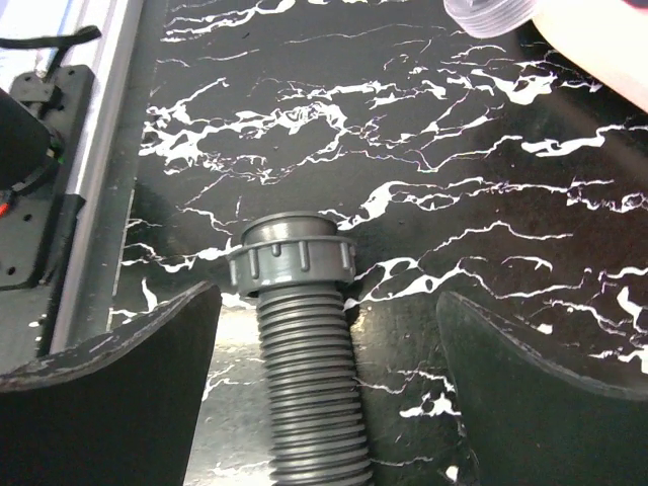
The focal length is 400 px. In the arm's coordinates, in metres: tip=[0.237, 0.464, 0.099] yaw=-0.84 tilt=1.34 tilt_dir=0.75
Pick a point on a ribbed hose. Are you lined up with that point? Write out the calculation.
Ribbed hose: pixel (307, 349)
Spot straight below the gripper: (333, 329)
Error right in the image ≈ -0.012 m
Error up in the image ≈ -0.009 m
Image right, in the arm's axes = (cos(yaw), sin(yaw)) = (cos(-0.84), sin(-0.84)) = (0.667, -0.745)
Image up, in the arm's axes = (-sin(yaw), cos(yaw)) = (0.745, 0.667)
Move = error right × image right + error up × image up = -0.012 × (0.667, -0.745) + (-0.009) × (0.745, 0.667) = (-0.015, 0.003) m
Goal = tip + move = (0.237, 0.464) + (-0.015, 0.003) = (0.222, 0.467) m
Length of the move = √((-0.015)² + 0.003²) = 0.015 m
Lined up (within 0.02 m)? 0.015 < 0.02, so yes
